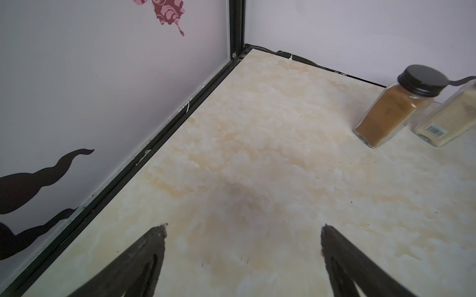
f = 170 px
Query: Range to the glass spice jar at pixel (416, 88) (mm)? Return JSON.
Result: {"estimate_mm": 188}
